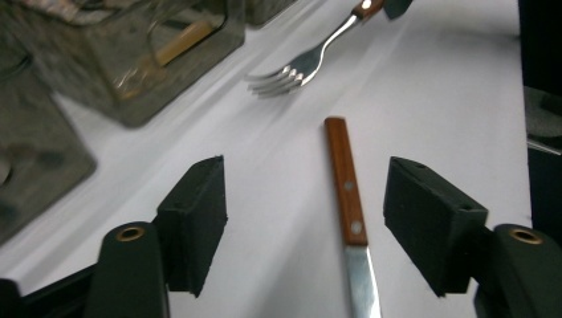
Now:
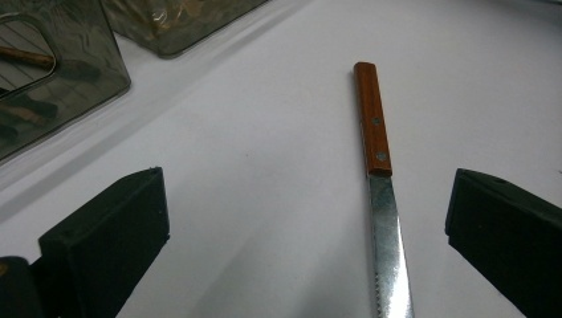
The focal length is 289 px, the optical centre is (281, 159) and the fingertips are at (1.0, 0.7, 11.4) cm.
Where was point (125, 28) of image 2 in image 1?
[86, 98]
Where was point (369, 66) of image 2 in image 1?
[339, 122]
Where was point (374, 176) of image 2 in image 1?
[351, 250]
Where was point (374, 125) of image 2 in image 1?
[347, 191]
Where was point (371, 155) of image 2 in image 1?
[347, 226]
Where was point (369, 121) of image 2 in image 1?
[342, 186]
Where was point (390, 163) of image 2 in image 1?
[365, 233]
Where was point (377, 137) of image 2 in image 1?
[351, 205]
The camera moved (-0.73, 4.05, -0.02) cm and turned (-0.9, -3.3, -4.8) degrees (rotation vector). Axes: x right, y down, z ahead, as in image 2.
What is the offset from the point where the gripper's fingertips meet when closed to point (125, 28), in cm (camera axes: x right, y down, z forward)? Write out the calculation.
In image 1: (86, 98)
Lens distortion: small
With the camera's turn undone = (86, 98) rotated by (0.9, 3.3, 4.8) degrees = (114, 81)
Shift in y = 81 - 28 = 53 px
Pixels from centre = 81 - 159 = -78 px
Depth = (focal length * move down - pixels from centre * move ahead) / shift = (289 * 4.05 - (-78) * (-0.02)) / 53 = (1170.45 - 1.56) / 53 = 1168.89 / 53 = 22.1 cm
Right of the camera: about -12.1 cm
Down from the camera: about -10.1 cm
From the fingertips = (right, down, depth) - fingertips = (-12.1, -10.1, 22.1) - (1.0, 0.7, 11.4) = (-13.1, -10.8, 10.7) cm
Between the fingers? no
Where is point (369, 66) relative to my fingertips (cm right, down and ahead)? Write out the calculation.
In image 1: (339, 122)
Lens distortion: small
With the camera's turn undone = (339, 122) rotated by (0.9, 3.3, 4.8) degrees = (360, 123)
Shift in y = 123 - 66 = 57 px
Pixels from centre = 123 - 159 = -36 px
Depth = (focal length * move down - pixels from centre * move ahead) / shift = (289 * 4.05 - (-36) * (-0.02)) / 57 = (1170.45 - 0.72) / 57 = 1169.73 / 57 = 20.5 cm
Right of the camera = (x - centre x) * depth / focal length = (369 - 281) * 20.5 / 289 = 6.2 cm
Down from the camera = (y - centre y) * depth / focal length = (66 - 159) * 20.5 / 289 = -6.6 cm
From the fingertips = (right, down, depth) - fingertips = (6.2, -6.6, 20.5) - (1.0, 0.7, 11.4) = (5.2, -7.3, 9.1) cm
Between the fingers? no
